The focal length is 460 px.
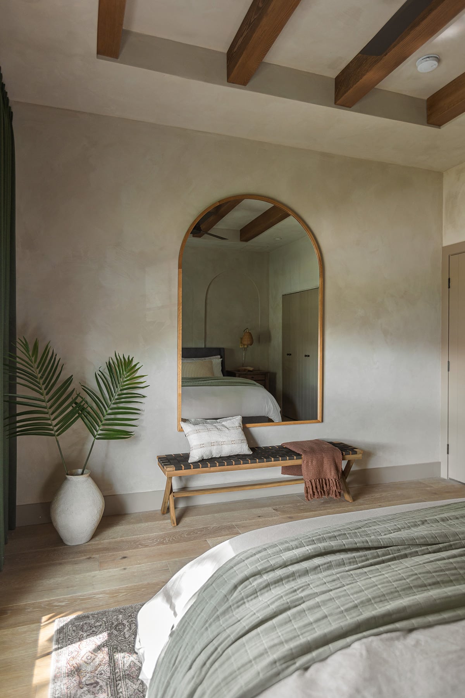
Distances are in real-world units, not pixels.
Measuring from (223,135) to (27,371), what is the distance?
7.21 ft

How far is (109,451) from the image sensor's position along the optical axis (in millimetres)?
3178

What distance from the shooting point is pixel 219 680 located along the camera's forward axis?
3.27 ft

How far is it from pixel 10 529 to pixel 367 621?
258 cm

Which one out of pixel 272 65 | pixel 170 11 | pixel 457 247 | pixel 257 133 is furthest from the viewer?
pixel 457 247

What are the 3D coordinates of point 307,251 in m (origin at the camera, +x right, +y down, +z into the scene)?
(0.61, -0.79, 3.71)

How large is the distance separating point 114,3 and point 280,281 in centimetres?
206

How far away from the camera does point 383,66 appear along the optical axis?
8.58 feet

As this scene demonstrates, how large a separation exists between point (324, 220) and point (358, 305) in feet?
2.53

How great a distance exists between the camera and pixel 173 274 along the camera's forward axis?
10.9 ft

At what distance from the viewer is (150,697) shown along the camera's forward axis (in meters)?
1.24

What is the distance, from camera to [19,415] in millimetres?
2725

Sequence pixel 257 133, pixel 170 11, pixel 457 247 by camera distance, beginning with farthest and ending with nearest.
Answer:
pixel 457 247, pixel 257 133, pixel 170 11

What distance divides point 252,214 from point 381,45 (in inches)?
53.8

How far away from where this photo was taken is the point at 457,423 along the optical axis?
4043 mm

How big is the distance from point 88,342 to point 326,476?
194 centimetres

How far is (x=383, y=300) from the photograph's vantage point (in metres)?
3.97

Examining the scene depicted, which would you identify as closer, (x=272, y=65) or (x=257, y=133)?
(x=272, y=65)

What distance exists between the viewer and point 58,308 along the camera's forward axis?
305cm

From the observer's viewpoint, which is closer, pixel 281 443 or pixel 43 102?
pixel 43 102

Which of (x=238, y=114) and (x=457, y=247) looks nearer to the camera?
(x=238, y=114)

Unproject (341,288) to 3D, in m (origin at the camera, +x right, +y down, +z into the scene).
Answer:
(0.91, -0.50, 3.83)

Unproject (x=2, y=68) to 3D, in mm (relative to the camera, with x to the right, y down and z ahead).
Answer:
(-1309, -1593, 2602)
